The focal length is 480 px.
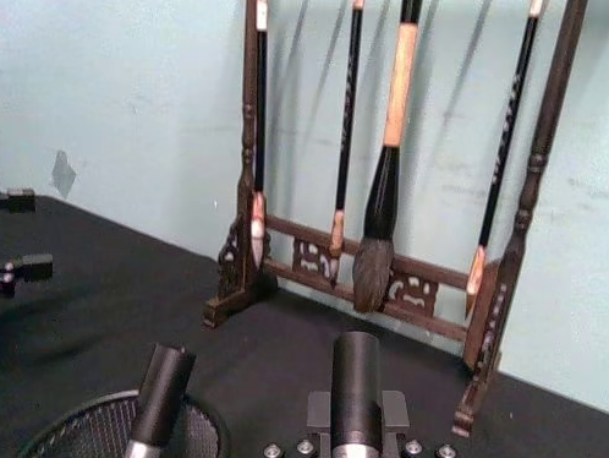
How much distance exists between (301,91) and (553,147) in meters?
0.237

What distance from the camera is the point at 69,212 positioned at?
75.3 centimetres

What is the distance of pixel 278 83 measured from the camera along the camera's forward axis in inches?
19.22

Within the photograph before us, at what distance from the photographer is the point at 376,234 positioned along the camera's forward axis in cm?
36.9

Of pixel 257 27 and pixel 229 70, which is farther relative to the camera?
pixel 229 70

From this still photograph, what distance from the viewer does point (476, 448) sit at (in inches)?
13.13

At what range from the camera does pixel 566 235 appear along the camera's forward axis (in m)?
0.362

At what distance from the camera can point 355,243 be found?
1.364 feet

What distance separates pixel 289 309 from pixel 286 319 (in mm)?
20

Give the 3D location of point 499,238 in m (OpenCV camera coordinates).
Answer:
(0.162, 0.008, 0.390)

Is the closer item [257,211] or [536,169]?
[536,169]

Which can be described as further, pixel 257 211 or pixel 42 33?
pixel 42 33

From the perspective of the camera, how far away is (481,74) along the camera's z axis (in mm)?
371

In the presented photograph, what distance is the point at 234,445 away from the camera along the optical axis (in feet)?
1.093

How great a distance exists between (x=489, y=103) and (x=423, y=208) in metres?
0.105

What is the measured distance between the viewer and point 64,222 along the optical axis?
0.713 meters

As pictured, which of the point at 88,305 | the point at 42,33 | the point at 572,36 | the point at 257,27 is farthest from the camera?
the point at 42,33

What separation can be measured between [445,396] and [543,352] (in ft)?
0.307

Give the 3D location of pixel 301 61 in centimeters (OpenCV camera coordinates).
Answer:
(-0.2, -15.8, 46.6)

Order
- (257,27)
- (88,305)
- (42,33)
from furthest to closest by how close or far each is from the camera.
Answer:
(42,33) > (88,305) > (257,27)

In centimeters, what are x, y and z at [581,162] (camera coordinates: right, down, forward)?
(20.4, -4.9, 34.4)

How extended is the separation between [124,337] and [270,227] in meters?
0.169

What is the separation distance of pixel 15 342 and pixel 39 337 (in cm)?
1.9
